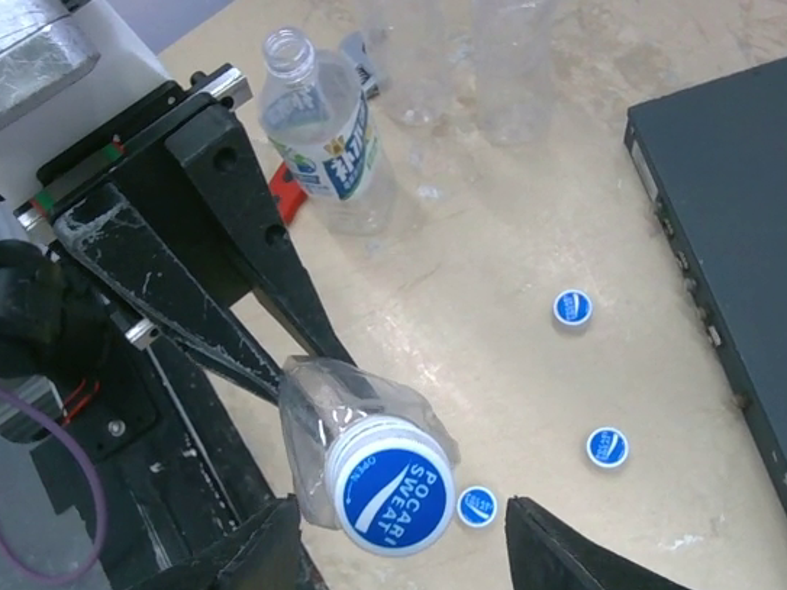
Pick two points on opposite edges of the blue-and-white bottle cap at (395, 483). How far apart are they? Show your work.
Real size ≈ 2.9 cm
Opposite edges: (334, 504), (449, 465)
Apparent size = sqrt((449 - 334)^2 + (504 - 465)^2) = 121 px
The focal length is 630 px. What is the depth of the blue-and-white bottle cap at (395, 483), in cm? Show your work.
Distance from the camera = focal length * real size / apparent size = 630 * 2.9 / 121 = 15.1 cm
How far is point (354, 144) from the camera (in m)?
0.442
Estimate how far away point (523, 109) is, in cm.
51.4
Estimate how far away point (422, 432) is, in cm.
15.9
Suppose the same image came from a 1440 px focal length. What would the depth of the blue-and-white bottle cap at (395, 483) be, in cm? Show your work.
Distance from the camera = focal length * real size / apparent size = 1440 * 2.9 / 121 = 34.5 cm
